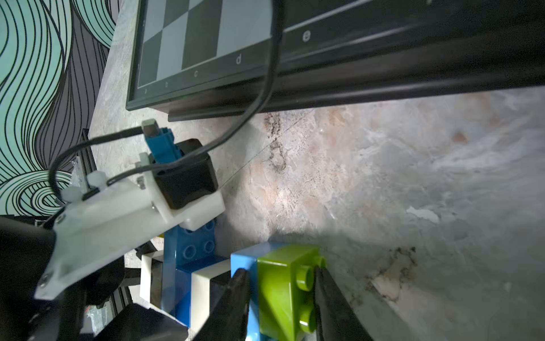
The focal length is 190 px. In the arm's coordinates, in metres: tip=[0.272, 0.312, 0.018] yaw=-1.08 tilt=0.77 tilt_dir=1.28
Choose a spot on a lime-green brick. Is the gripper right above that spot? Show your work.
Lime-green brick: at (286, 266)
Spot straight below the gripper: (278, 277)
Offset right in the picture: about 0.010 m
Offset up in the picture: about 0.010 m
Picture right, in the arm's axes = (cos(yaw), sin(yaw)) = (cos(-1.08), sin(-1.08)) = (0.471, -0.882)
Picture up, in the arm's axes = (-sin(yaw), cos(yaw)) = (0.882, 0.471)
Move = offset right * picture right + offset up * picture up = 0.010 * (0.471, -0.882) + 0.010 * (0.882, 0.471) = (0.014, -0.004) m
Goal = tip + move = (0.272, 0.312) + (0.014, -0.004) = (0.286, 0.308) m
Distance to move = sqrt(0.014^2 + (-0.004)^2) = 0.015 m
Lined up (within 0.02 m)? 0.015 < 0.02, so yes
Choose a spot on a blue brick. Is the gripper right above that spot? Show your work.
Blue brick: at (245, 257)
Spot straight below the gripper: (278, 277)
Offset right in the picture: about -0.013 m
Offset up in the picture: about 0.009 m
Picture right, in the arm's axes = (cos(yaw), sin(yaw)) = (cos(-1.08), sin(-1.08)) = (0.471, -0.882)
Picture up, in the arm's axes = (-sin(yaw), cos(yaw)) = (0.882, 0.471)
Move = offset right * picture right + offset up * picture up = -0.013 * (0.471, -0.882) + 0.009 * (0.882, 0.471) = (0.002, 0.016) m
Goal = tip + move = (0.272, 0.312) + (0.002, 0.016) = (0.274, 0.328) m
Distance to move = sqrt(0.002^2 + 0.016^2) = 0.016 m
Lined up (within 0.02 m)? 0.016 < 0.02, so yes
